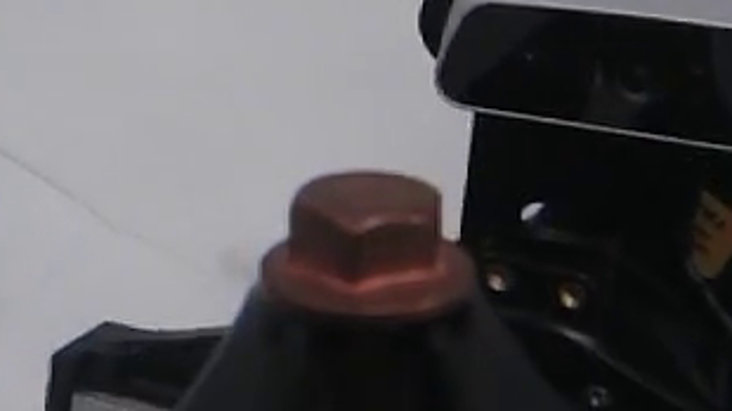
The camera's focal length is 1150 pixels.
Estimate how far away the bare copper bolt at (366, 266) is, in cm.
10.5
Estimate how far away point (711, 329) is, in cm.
23.3
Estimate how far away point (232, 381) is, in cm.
9.3
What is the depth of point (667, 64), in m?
0.203
